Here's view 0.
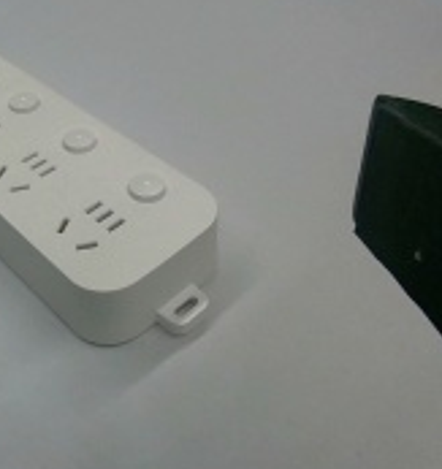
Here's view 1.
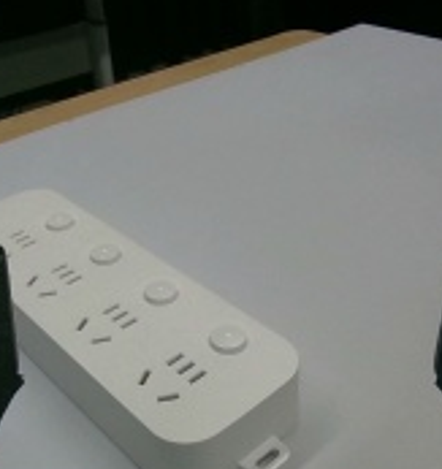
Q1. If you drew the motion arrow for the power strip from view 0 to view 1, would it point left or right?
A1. right

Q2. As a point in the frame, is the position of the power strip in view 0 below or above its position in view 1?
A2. above

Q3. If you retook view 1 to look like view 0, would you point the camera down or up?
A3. down

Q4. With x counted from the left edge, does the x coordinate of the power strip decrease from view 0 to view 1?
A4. no

